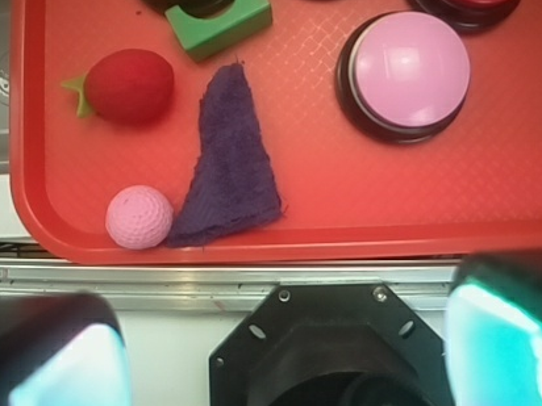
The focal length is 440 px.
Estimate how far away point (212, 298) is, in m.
0.279
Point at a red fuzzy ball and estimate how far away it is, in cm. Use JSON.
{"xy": [133, 86], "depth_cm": 25.8}
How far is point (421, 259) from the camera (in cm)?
28.2
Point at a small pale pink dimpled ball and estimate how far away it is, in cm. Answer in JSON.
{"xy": [140, 217], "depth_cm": 25.7}
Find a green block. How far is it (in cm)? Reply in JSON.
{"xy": [222, 32], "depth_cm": 27.2}
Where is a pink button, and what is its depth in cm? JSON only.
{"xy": [409, 71], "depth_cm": 25.7}
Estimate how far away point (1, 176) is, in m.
0.288
